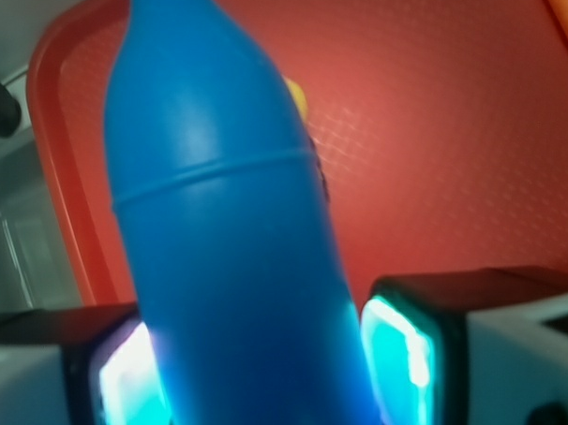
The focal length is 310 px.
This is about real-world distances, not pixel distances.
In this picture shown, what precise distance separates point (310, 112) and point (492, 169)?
0.393 feet

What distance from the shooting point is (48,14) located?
8.12 inches

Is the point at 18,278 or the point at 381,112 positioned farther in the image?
the point at 18,278

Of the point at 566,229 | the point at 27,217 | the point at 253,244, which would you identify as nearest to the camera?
the point at 253,244

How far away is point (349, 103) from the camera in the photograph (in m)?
0.200

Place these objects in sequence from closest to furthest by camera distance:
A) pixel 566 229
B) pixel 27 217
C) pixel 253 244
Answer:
1. pixel 253 244
2. pixel 566 229
3. pixel 27 217

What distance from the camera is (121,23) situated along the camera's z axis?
0.214 meters

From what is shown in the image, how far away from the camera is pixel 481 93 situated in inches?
7.64

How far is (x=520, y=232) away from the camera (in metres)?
0.192

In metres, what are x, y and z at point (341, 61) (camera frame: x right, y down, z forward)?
(0.038, -0.098, 0.201)

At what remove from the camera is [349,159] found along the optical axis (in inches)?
7.89

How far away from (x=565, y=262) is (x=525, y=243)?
1.22 inches

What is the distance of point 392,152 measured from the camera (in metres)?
0.198

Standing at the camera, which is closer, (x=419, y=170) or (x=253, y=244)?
(x=253, y=244)

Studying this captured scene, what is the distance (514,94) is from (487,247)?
0.099 meters

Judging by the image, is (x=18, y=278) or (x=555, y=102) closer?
(x=555, y=102)

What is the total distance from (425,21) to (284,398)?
0.756 feet

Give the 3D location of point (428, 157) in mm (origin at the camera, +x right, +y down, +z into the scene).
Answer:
(91, -34, 196)

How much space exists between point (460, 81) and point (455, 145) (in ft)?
0.135

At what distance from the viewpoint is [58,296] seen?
0.861ft

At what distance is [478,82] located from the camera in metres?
0.194

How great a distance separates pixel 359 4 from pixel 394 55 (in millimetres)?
42

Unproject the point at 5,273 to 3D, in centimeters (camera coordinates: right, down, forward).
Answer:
(-26.9, 5.9, 26.4)
